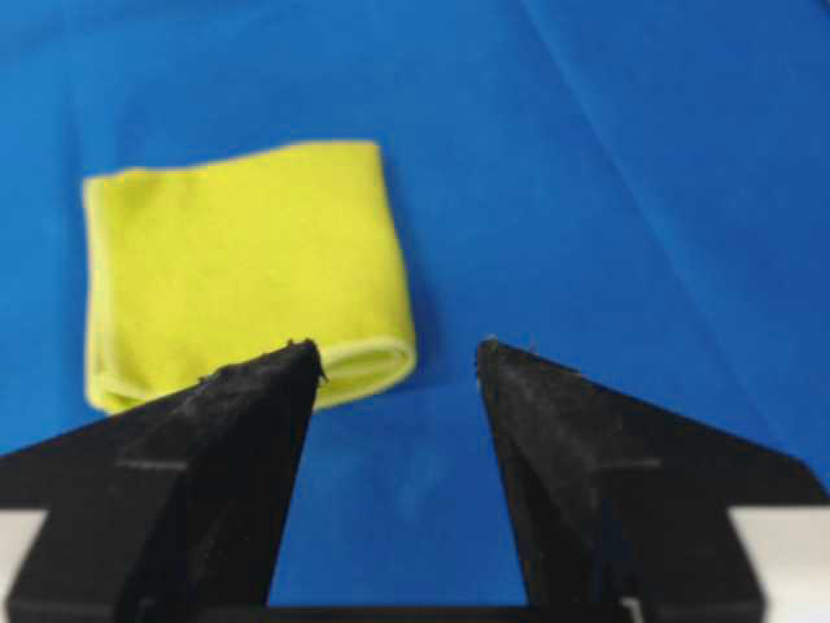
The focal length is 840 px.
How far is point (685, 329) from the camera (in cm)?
38.9
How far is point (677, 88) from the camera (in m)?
0.482
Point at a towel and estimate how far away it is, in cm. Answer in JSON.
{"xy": [226, 260], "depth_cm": 40.9}
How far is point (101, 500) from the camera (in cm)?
8.0
